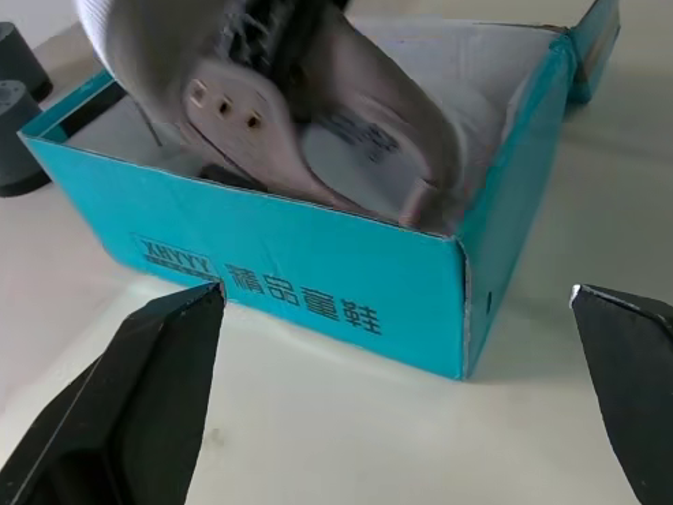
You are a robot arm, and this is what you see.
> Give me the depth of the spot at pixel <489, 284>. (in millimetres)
181 millimetres
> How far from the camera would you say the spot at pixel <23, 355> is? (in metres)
0.241 metres
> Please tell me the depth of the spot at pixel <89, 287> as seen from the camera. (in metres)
0.264 metres
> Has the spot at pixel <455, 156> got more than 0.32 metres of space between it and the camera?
nope
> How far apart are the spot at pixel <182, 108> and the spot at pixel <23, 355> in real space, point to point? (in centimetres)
14.4 centimetres
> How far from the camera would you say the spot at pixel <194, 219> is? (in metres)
0.198 metres
